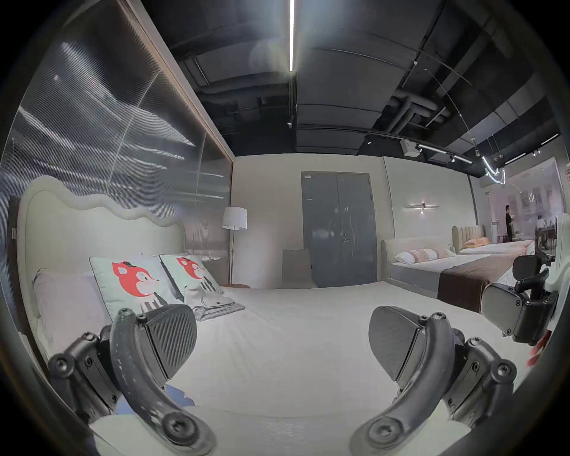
I'm checking: point (386, 138) further than 2 m from the camera? Return JSON.
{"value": true}
From the camera, how far is point (220, 177)? (in m) A rough figure will do. Return JSON.
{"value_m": 2.7}
Give the depth of point (420, 253) relative to the camera. (in m) A rough figure will do. Return JSON.
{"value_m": 2.4}
Give me the depth of point (384, 147). (in m) A rough figure will do. Return JSON.
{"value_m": 3.2}
Depth of point (284, 153) from the viewer? (in m) A rough figure will do. Return JSON.
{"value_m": 3.2}
